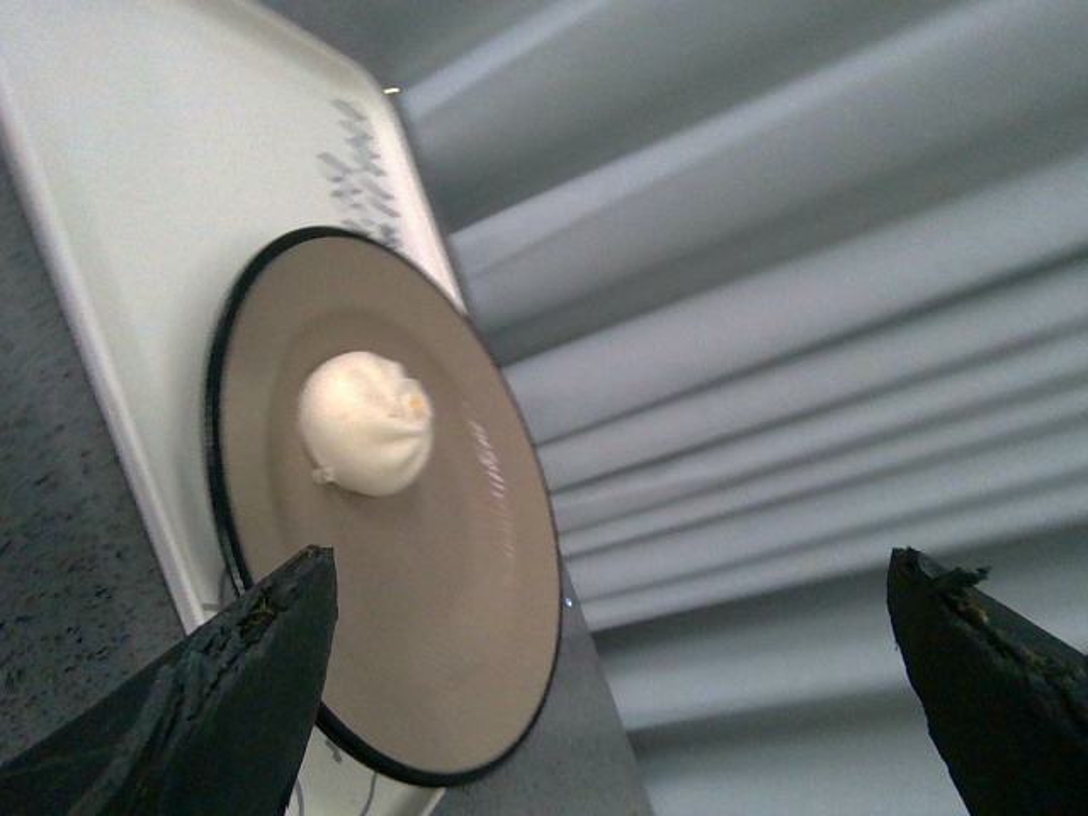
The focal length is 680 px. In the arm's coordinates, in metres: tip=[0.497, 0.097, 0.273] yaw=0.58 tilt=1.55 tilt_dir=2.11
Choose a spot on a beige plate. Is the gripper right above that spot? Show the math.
Beige plate: at (447, 565)
Where the gripper would land: left of the image
Error right in the image ≈ 0.112 m
Error up in the image ≈ 0.158 m
Image right, in the arm's axes = (cos(yaw), sin(yaw)) = (cos(0.58), sin(0.58)) = (0.836, 0.548)
Image up, in the arm's axes = (-sin(yaw), cos(yaw)) = (-0.548, 0.836)
Move = error right × image right + error up × image up = 0.112 × (0.836, 0.548) + 0.158 × (-0.548, 0.836) = (0.007, 0.193) m
Target = tip + move = (0.497, 0.097) + (0.007, 0.193) = (0.504, 0.290) m
Distance to move = √(0.007² + 0.193²) = 0.193 m
Lined up (within 0.02 m)? 0.193 ≥ 0.02, so no
